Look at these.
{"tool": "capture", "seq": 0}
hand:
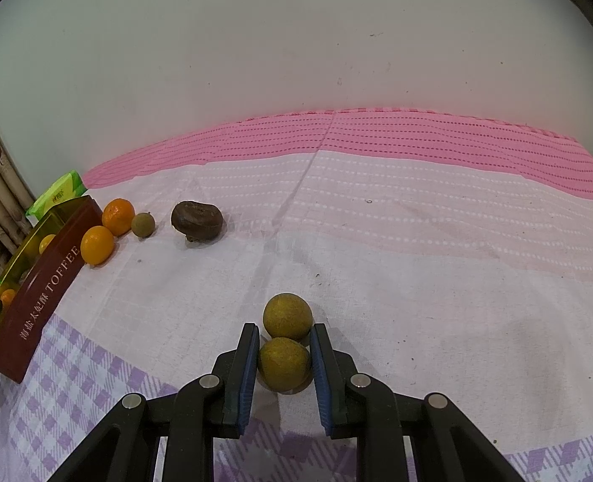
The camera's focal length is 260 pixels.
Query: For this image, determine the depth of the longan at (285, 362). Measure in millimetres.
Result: 96 millimeters.
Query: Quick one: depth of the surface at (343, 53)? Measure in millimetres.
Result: 299 millimeters.
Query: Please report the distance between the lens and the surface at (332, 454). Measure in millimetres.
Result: 81 millimeters.
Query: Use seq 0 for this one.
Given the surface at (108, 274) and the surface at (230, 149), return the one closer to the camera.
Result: The surface at (108, 274).
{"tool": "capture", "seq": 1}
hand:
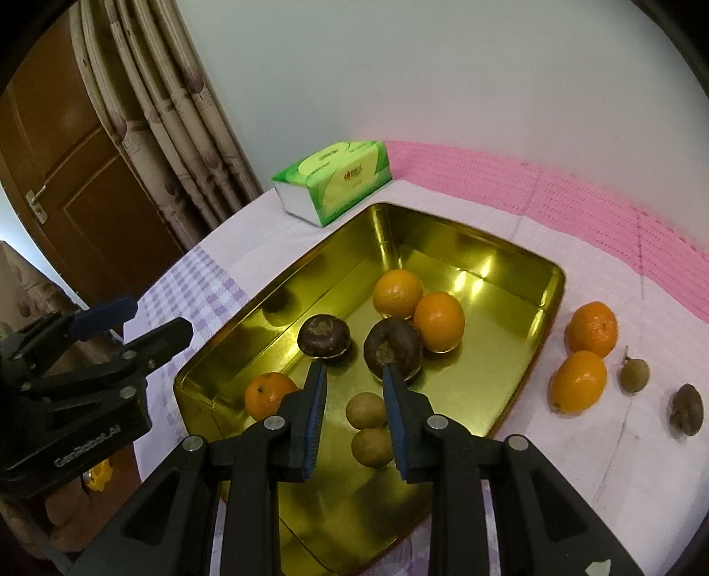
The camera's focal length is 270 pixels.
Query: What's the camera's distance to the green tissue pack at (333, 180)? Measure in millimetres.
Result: 293 millimeters.
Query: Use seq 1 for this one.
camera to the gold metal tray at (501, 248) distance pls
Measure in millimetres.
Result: 170 millimeters.
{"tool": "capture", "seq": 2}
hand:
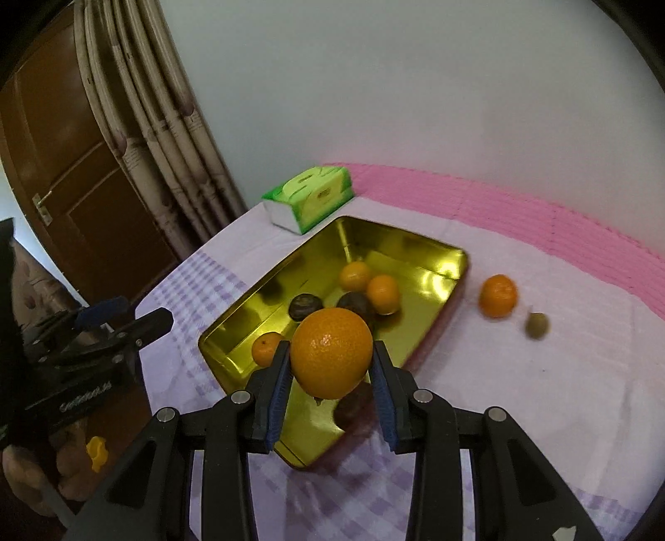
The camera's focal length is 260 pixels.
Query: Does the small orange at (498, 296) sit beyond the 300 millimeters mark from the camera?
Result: Nope.
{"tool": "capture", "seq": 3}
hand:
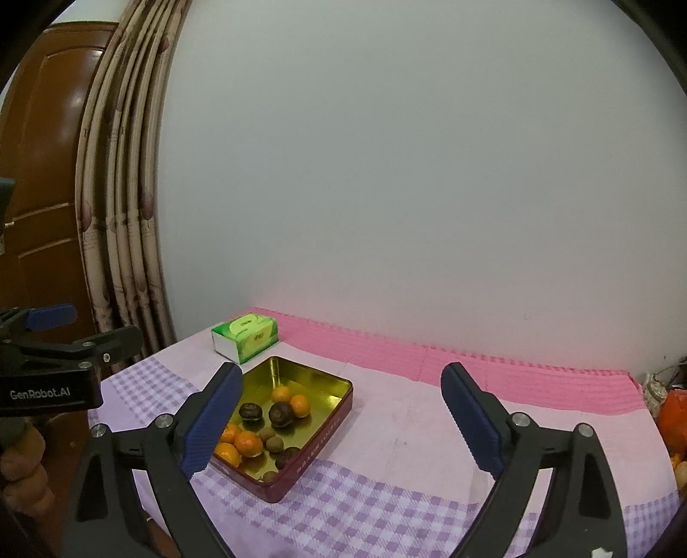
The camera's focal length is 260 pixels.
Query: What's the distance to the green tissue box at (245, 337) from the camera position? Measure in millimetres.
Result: 530 millimeters.
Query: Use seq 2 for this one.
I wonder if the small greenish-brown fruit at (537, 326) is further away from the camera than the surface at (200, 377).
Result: Nope.
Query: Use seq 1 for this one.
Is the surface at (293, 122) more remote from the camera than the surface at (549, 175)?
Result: Yep.
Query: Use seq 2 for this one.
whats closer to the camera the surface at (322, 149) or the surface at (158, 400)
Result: The surface at (158, 400).
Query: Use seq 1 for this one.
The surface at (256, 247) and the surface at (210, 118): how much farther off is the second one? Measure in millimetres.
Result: 459 millimeters.
